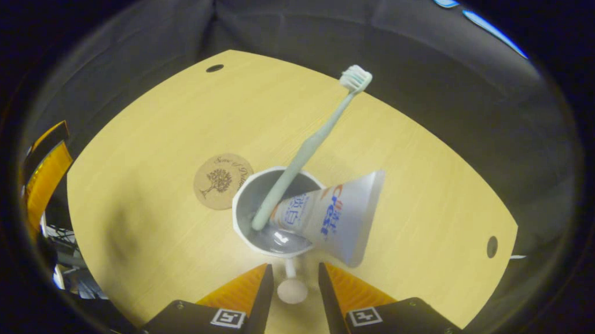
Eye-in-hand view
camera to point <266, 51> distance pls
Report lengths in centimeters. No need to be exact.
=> 50 centimeters.
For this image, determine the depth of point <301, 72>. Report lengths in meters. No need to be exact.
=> 0.43 meters.
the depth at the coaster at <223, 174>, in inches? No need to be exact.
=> 10 inches.
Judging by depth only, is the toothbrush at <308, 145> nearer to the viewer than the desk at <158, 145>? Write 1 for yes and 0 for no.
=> 1
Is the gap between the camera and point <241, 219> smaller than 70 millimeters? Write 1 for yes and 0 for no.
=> 0
